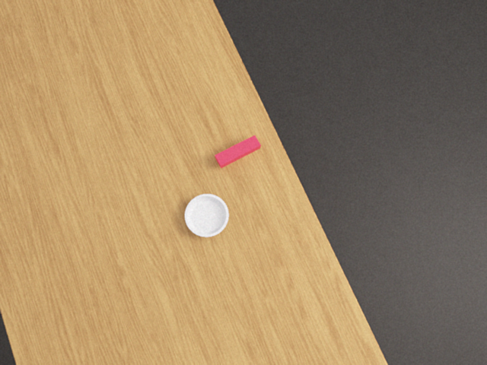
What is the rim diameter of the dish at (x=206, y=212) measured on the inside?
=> 7.7 cm
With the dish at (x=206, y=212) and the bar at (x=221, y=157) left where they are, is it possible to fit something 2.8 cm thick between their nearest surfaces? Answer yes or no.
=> yes
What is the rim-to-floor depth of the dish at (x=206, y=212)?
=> 1.1 cm
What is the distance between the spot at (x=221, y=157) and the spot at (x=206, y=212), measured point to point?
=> 11.4 cm
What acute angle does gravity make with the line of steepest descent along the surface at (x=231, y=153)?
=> 89°
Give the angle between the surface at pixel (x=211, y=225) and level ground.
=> 0°
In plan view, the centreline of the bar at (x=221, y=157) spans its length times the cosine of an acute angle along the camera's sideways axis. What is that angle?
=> 28°
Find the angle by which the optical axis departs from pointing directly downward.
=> 16°
